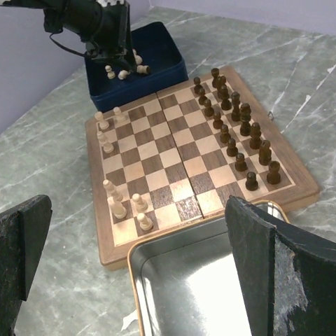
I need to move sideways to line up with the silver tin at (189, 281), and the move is 5.5 cm right.
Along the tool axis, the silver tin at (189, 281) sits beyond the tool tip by 4.9 cm.
